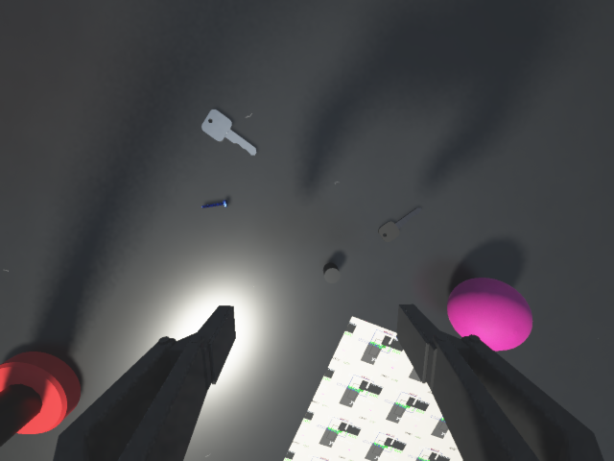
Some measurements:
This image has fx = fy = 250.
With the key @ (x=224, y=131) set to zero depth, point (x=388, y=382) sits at 5.6 cm.
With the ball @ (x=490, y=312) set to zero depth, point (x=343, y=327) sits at 6.5 cm.
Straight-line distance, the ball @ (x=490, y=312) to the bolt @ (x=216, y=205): 26.7 cm.
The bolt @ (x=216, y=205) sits 24.8 cm from the camera.
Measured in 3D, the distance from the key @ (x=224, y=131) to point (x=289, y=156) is 6.4 cm.
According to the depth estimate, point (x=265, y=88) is 23.4 cm from the camera.
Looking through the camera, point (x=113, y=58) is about 22.8 cm away.
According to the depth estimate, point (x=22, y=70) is 22.8 cm from the camera.
